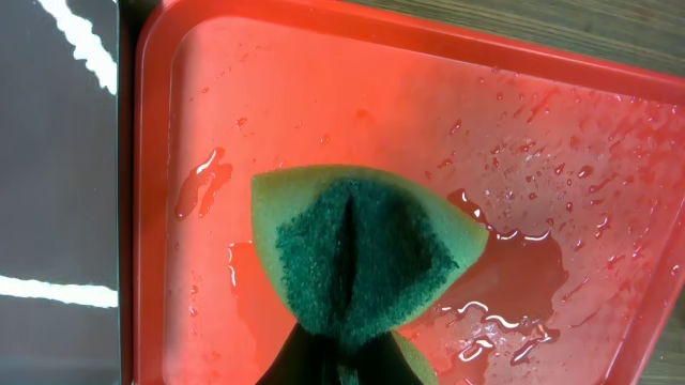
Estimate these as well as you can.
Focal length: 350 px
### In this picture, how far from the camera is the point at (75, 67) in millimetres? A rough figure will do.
Its depth is about 184mm.

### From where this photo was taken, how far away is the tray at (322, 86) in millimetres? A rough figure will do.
Maybe 207mm.

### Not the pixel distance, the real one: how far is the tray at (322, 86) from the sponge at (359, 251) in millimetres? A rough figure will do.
I get 157mm.

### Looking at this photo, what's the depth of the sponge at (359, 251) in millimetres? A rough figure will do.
Maybe 70mm.

